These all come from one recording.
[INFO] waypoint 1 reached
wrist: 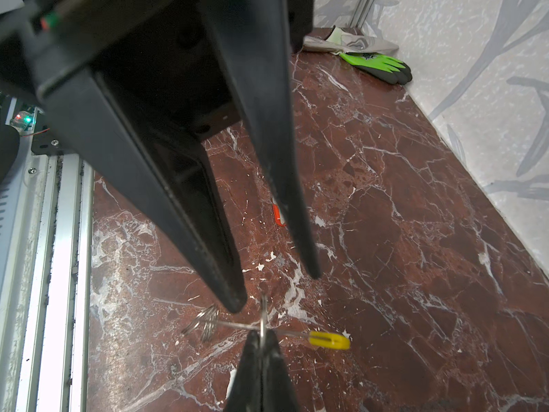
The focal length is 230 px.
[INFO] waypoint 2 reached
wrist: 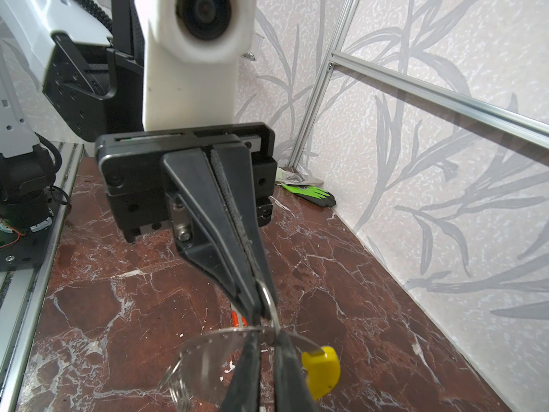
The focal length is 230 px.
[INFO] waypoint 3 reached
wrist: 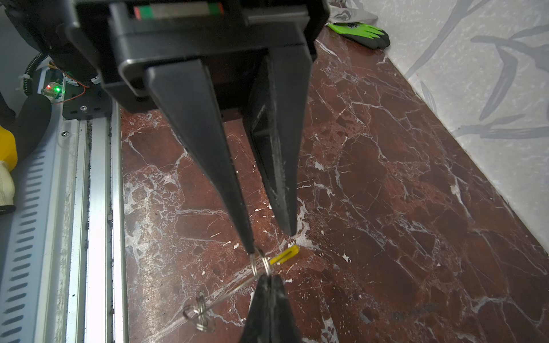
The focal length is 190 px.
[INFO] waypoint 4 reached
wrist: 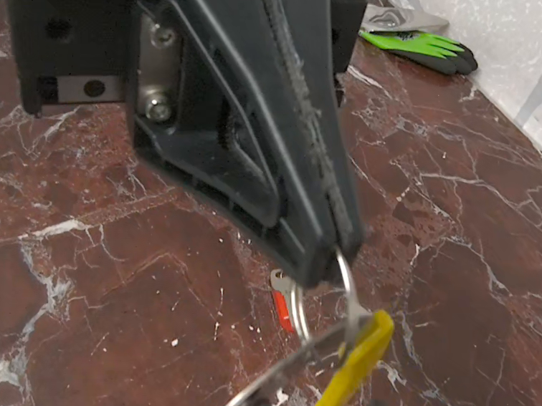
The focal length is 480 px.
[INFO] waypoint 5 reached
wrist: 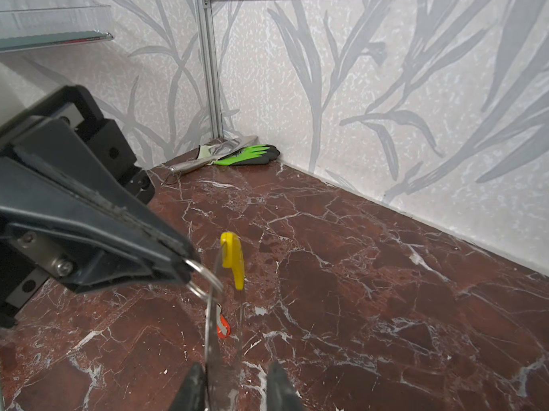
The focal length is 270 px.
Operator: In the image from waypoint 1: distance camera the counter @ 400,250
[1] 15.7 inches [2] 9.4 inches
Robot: [1] 15.7 inches
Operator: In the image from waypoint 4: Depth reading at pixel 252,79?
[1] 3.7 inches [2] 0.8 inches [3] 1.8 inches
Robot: [1] 3.7 inches
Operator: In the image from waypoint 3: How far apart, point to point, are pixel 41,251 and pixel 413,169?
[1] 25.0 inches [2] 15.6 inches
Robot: [1] 25.0 inches
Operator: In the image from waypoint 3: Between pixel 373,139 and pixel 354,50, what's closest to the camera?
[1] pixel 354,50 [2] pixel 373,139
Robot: [2] pixel 373,139
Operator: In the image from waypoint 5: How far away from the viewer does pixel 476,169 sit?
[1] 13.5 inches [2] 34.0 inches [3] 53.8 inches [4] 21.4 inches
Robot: [4] 21.4 inches
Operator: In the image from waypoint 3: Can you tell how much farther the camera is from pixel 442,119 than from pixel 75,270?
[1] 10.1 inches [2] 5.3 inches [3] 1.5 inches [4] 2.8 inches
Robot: [1] 10.1 inches
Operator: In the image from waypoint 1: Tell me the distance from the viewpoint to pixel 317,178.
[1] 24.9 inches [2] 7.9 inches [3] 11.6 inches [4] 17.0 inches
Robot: [4] 17.0 inches
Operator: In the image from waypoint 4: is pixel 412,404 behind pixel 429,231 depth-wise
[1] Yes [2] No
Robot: [2] No
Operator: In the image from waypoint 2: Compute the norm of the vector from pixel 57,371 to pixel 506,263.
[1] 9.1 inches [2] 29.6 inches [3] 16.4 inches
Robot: [2] 29.6 inches
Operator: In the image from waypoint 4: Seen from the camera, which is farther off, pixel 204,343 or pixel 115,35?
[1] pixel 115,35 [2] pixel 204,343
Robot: [2] pixel 204,343
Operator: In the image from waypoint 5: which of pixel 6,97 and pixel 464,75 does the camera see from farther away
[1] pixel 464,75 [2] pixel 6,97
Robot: [1] pixel 464,75
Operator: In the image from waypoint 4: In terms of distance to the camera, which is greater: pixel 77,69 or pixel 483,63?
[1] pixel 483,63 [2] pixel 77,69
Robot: [1] pixel 483,63
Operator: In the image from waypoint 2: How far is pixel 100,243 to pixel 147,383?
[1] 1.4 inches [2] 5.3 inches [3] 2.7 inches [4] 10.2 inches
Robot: [4] 10.2 inches
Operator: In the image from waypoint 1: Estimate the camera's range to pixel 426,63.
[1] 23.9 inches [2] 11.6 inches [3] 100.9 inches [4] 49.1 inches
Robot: [1] 23.9 inches
